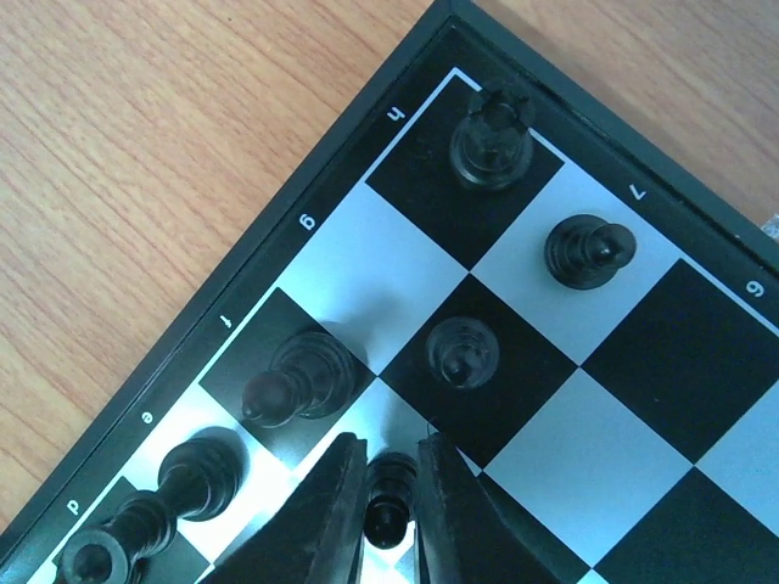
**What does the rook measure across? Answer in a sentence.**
It measures about 16 mm.

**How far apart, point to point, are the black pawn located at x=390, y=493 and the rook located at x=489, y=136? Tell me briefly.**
About 69 mm apart.

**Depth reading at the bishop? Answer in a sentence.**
I'd say 88 mm.

